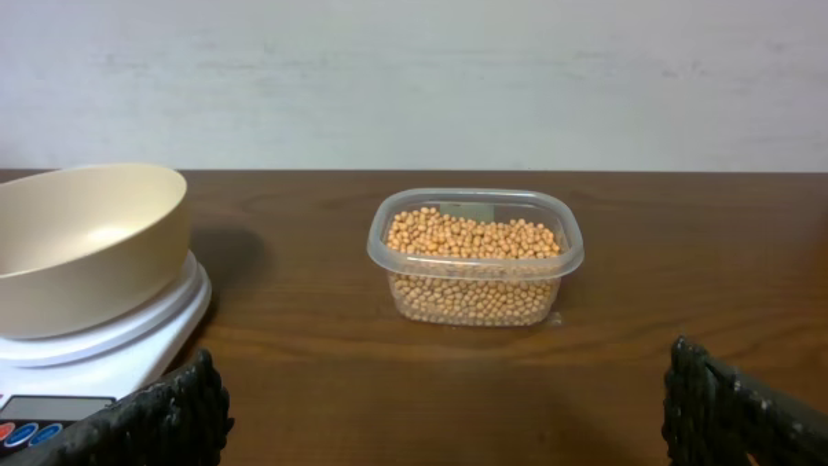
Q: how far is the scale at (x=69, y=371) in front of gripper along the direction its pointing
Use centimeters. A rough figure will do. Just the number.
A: 15
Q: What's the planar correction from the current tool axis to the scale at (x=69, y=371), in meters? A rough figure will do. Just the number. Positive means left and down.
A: [0.24, 0.13]
